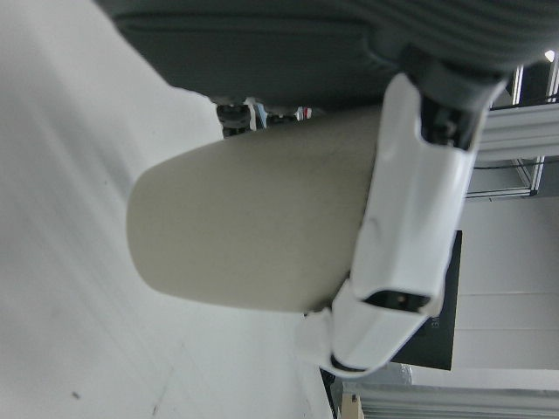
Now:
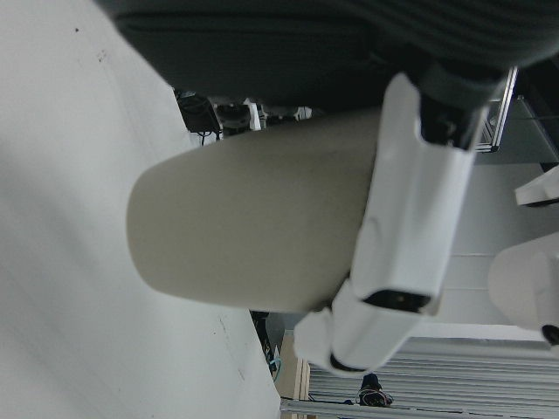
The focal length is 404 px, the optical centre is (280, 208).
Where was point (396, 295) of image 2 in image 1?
on the gripper
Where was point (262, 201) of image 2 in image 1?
moved
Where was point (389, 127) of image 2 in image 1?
on the gripper
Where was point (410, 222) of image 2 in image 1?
moved
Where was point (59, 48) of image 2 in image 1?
hidden
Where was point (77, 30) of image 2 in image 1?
hidden
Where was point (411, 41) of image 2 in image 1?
on the gripper
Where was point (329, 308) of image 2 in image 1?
on the gripper
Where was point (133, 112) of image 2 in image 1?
hidden
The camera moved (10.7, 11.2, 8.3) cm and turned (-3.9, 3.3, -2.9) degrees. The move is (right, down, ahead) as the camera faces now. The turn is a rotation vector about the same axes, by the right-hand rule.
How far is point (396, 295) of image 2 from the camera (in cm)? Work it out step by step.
In image 1: it moves with the camera, so can't triangulate
Depth ≈ 8.7 cm
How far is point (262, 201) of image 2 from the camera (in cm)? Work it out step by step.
In image 1: it moved, so can't triangulate
Depth ≈ 11.3 cm
